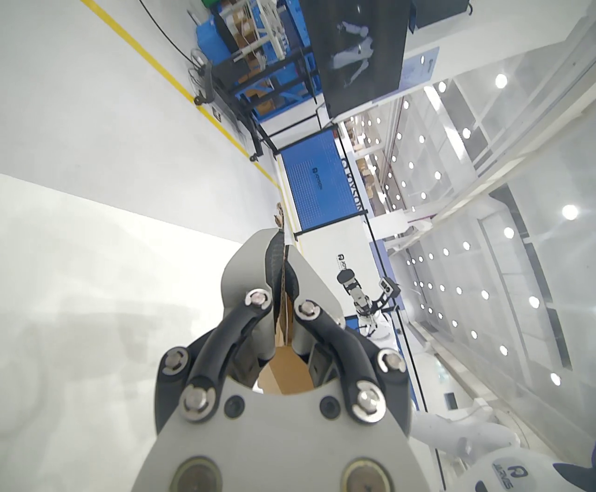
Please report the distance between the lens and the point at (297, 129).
349 cm.
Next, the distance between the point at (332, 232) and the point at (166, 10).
308 cm.
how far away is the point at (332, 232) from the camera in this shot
349 cm.
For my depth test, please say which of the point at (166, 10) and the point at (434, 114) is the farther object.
The point at (434, 114).
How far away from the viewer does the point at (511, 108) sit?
280 cm.
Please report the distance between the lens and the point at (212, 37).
215 cm.
